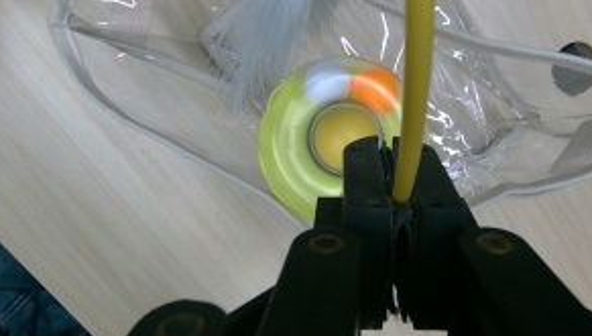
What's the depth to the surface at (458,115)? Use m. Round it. 0.39 m
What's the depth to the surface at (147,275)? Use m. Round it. 0.42 m
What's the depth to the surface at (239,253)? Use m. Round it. 0.42 m
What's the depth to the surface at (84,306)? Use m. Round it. 0.43 m
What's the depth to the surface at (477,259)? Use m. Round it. 0.07 m
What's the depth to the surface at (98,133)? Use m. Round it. 0.40 m
